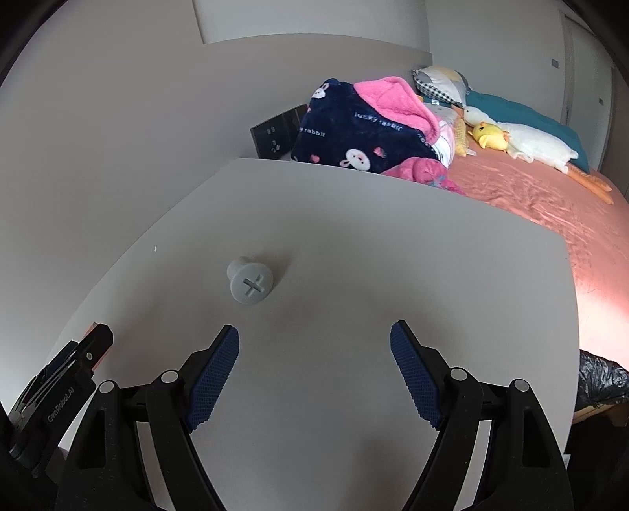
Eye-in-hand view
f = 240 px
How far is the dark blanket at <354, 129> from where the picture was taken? That's 0.365 meters.
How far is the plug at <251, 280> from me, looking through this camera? The depth is 0.162 meters.
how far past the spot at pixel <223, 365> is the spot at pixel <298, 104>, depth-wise 0.349 meters.
